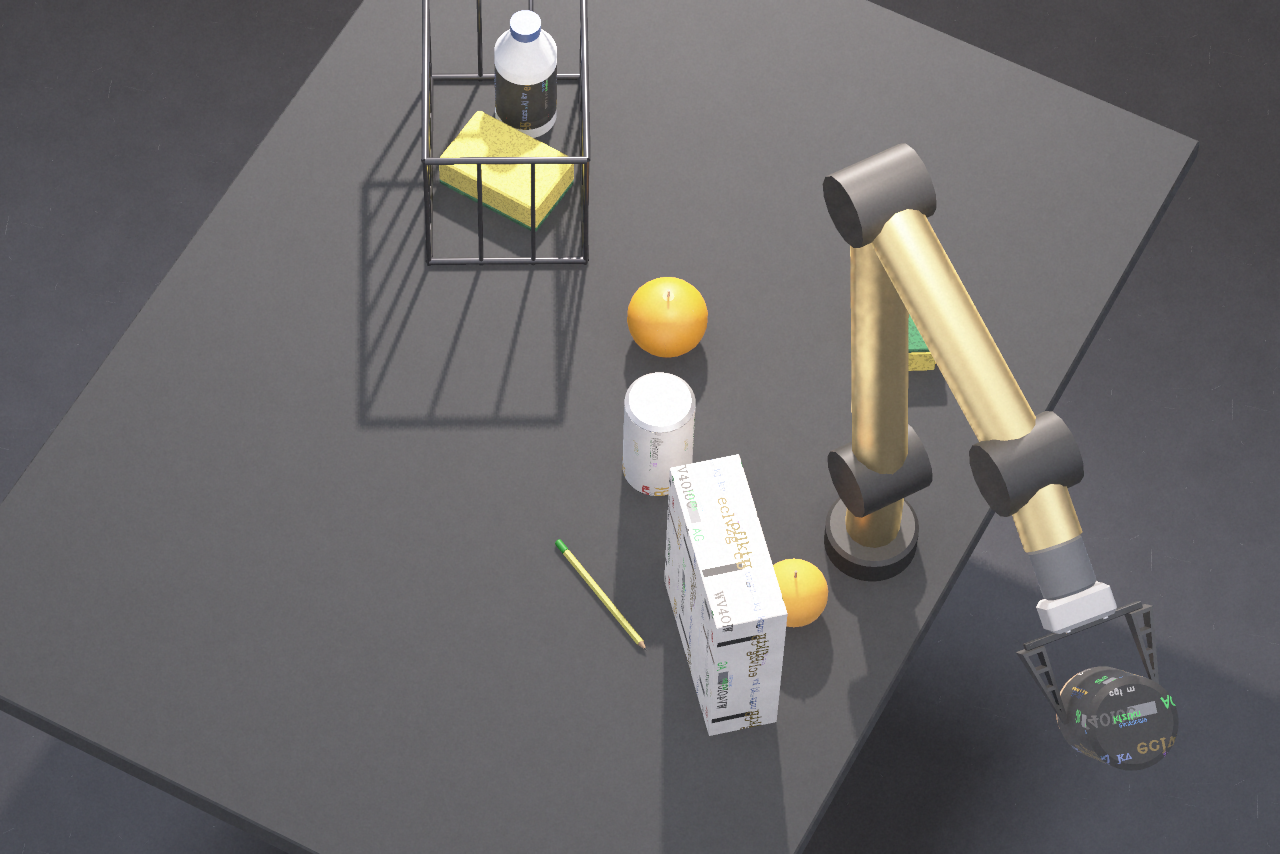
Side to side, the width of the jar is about 0.08 metres.
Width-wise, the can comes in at 0.07 metres.
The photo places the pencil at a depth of 3.85 metres.
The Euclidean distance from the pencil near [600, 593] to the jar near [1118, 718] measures 0.61 metres.
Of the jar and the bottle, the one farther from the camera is the bottle.
